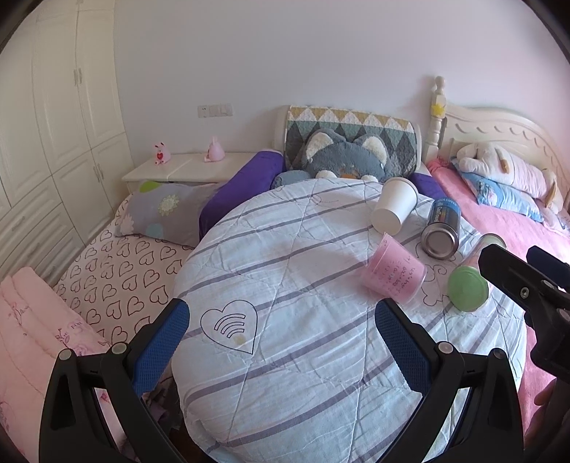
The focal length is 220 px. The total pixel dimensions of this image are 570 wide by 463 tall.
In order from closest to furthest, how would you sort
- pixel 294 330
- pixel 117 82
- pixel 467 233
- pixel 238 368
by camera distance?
1. pixel 238 368
2. pixel 294 330
3. pixel 467 233
4. pixel 117 82

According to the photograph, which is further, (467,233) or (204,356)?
(467,233)

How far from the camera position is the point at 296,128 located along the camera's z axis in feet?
3.38

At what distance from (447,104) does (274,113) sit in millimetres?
999

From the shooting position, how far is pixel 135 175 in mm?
1244

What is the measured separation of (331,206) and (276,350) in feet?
0.92

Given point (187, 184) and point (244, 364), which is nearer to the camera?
point (244, 364)

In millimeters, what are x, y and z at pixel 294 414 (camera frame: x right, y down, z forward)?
(10, 159, 147)

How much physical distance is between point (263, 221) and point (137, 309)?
68.6 cm

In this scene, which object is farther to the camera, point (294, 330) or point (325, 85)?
point (325, 85)

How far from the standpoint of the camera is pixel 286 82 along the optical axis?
1051 millimetres

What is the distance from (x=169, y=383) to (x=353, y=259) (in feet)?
2.16

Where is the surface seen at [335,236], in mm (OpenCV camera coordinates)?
(78, 7, 342)

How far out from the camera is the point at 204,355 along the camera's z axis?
0.19 meters

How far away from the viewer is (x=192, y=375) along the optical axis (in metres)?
0.18

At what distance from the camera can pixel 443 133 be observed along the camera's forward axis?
0.94 m

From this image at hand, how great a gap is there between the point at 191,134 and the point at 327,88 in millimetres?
955

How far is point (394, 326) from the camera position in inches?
3.39

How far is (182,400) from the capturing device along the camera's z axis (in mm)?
166

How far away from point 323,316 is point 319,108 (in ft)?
3.63

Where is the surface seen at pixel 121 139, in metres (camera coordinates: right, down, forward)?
(-1.383, -0.792, 1.420)

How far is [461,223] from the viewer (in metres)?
0.37

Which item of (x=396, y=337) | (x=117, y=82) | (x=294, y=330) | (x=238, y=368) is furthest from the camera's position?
(x=117, y=82)
